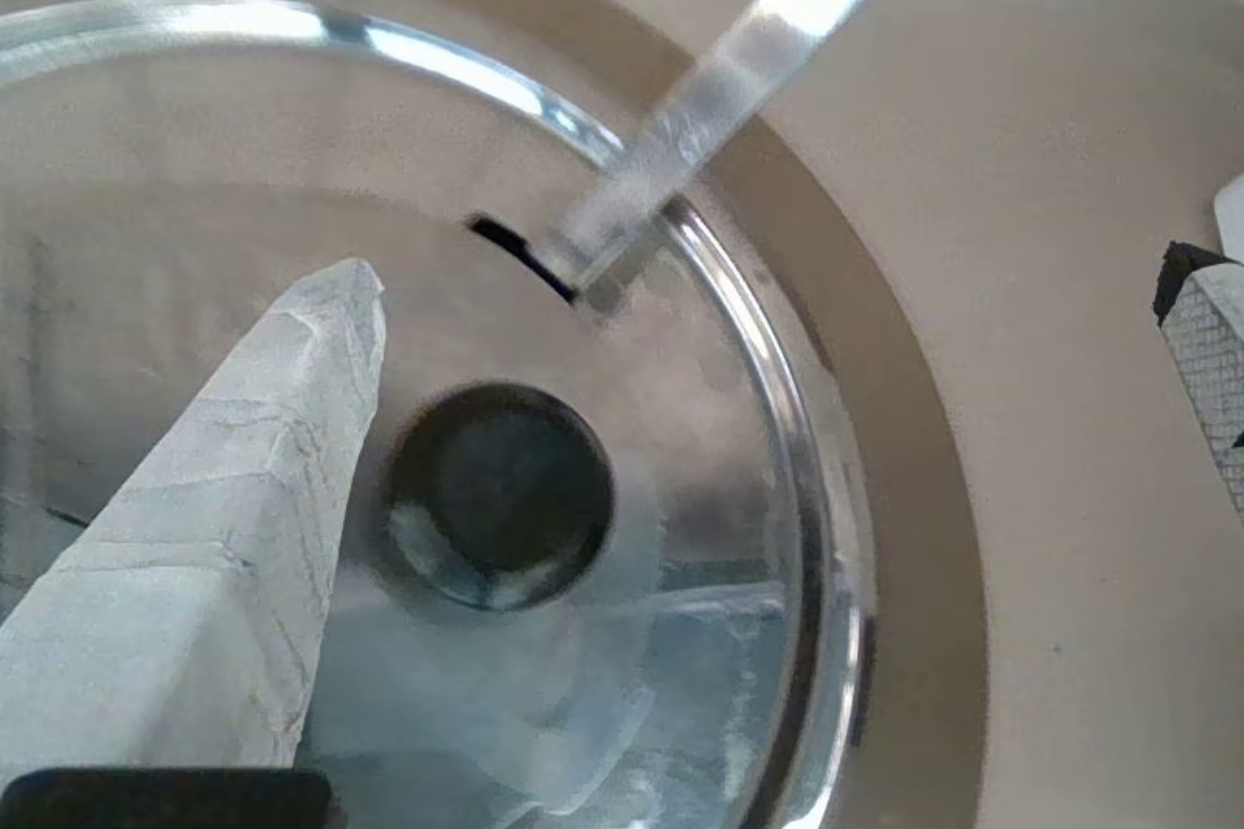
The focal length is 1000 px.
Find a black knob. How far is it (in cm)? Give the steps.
Position in the image: (499, 494)
Edges: (406, 435), (595, 561)
Apparent size = sqrt((595 - 406)^2 + (561 - 435)^2) = 227 px
Actual size: about 4.6 cm
Distance from the camera = focal length * actual size / apparent size = 1000 * 4.6 / 227 = 20.3 cm
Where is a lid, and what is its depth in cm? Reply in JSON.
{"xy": [87, 169], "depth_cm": 20.1}
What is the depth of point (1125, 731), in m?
0.250
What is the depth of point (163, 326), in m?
0.197
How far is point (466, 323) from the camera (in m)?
0.222
